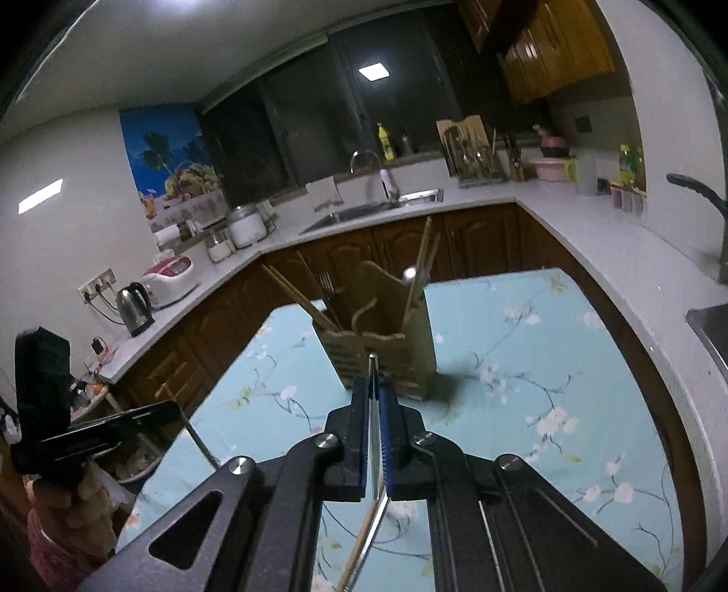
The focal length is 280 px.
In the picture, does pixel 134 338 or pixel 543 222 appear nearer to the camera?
pixel 543 222

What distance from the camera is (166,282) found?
1.087 meters

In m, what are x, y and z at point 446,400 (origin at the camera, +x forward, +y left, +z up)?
(0.371, -0.107, -0.123)

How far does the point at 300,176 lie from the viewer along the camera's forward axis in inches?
78.20

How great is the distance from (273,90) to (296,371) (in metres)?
2.287

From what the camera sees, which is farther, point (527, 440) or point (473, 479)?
point (527, 440)

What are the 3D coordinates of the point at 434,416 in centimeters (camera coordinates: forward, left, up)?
(35.2, -8.7, -14.0)

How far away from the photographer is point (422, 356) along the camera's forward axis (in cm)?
36.5

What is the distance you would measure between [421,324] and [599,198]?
1.089 meters

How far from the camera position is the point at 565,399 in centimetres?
29.2

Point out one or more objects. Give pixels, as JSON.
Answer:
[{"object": "fork", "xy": [326, 283]}, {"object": "thin metal utensil", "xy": [374, 437]}]

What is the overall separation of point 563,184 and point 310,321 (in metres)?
1.408

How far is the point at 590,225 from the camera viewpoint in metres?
0.594

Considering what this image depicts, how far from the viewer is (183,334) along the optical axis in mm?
1057

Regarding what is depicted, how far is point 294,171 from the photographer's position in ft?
6.476

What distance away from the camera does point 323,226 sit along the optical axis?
1.525 metres

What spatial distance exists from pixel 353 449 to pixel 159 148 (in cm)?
246.7

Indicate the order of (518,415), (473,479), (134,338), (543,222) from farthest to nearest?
(134,338)
(543,222)
(518,415)
(473,479)
